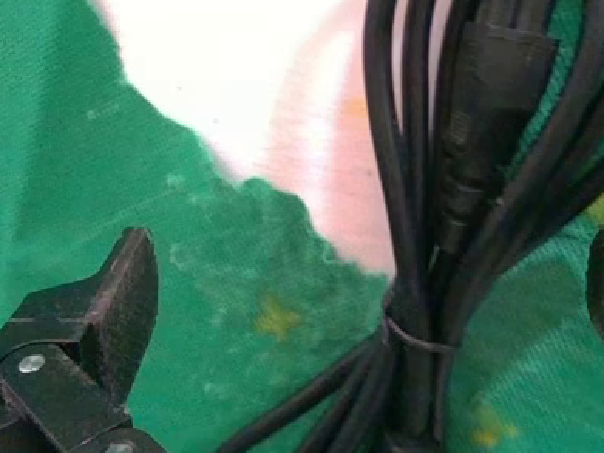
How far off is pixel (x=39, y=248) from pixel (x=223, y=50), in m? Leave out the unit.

0.085

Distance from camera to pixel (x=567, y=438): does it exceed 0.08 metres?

Yes.

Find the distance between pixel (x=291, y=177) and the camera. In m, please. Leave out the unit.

0.175

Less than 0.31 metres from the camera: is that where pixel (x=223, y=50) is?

Yes.

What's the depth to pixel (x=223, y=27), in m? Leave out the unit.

0.169

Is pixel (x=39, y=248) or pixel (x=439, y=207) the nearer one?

pixel (x=439, y=207)

